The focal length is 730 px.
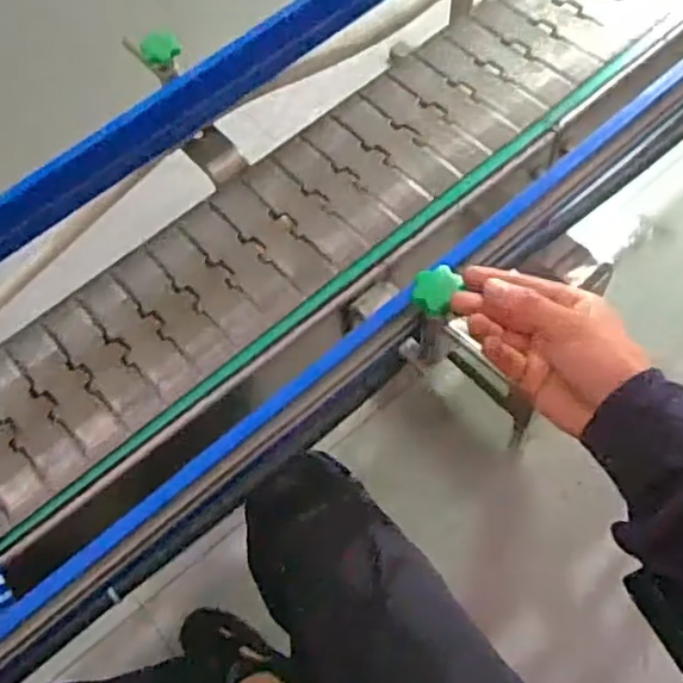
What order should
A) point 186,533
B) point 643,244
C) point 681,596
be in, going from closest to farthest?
point 681,596
point 186,533
point 643,244

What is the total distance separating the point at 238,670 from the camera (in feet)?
3.457

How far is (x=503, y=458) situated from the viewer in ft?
4.146

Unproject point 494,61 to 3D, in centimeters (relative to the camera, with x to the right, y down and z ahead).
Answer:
(15.3, -28.4, 76.9)

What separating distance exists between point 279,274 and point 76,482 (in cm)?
25.2

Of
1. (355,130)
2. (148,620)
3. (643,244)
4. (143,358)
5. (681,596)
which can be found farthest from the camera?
(643,244)

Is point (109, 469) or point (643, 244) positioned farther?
point (643, 244)

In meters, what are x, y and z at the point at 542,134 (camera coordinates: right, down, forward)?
(0.192, -0.199, 0.728)

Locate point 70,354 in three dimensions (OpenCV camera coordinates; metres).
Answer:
(-0.241, 0.012, 0.626)

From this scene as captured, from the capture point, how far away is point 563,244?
840 millimetres

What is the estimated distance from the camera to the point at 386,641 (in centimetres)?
58.1

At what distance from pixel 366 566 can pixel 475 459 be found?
28.27 inches

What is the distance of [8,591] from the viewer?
0.522 m

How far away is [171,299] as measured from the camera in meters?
0.646

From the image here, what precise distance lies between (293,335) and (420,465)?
0.733m

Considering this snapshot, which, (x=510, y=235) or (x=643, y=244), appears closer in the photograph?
(x=510, y=235)

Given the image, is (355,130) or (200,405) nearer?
(200,405)

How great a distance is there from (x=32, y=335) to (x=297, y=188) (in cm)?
28.3

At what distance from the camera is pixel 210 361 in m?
0.628

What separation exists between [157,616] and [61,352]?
75.2 centimetres

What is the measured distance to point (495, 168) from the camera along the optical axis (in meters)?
0.706

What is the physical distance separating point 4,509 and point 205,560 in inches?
30.61

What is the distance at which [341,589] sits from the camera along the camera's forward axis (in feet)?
1.985
